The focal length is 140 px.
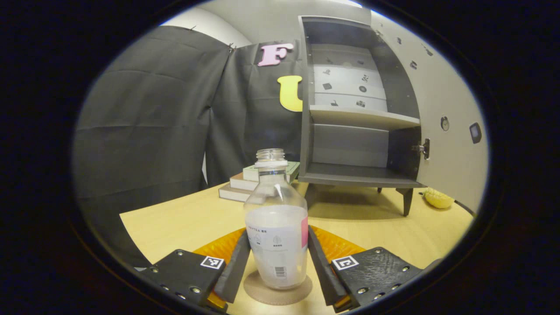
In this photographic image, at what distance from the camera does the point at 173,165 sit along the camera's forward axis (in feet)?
2.400

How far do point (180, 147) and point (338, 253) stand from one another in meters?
1.013

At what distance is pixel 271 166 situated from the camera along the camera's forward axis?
0.123 meters

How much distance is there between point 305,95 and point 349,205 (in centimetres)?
45.6

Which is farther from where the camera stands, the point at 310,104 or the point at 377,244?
the point at 310,104

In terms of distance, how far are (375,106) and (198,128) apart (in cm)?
114.8

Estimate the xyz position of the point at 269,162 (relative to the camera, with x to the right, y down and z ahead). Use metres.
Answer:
(-0.008, 0.003, 0.124)

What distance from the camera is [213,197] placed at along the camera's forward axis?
51.2cm

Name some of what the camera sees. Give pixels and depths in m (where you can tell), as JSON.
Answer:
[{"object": "table", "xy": [183, 223], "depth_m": 0.292}, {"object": "bottle", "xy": [276, 236], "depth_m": 0.100}, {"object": "coaster", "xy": [278, 294]}]

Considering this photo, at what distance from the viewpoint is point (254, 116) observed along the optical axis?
950 mm

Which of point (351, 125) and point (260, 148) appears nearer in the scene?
point (351, 125)

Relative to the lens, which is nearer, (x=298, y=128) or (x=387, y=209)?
(x=387, y=209)

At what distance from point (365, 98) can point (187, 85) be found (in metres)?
1.150

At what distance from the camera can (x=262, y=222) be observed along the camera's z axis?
104mm

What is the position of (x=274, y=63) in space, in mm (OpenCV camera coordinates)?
(-32, -885, 886)

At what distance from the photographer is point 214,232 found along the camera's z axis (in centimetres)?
28.5

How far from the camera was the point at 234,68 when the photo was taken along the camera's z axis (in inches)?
37.64

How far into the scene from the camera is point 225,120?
39.33 inches
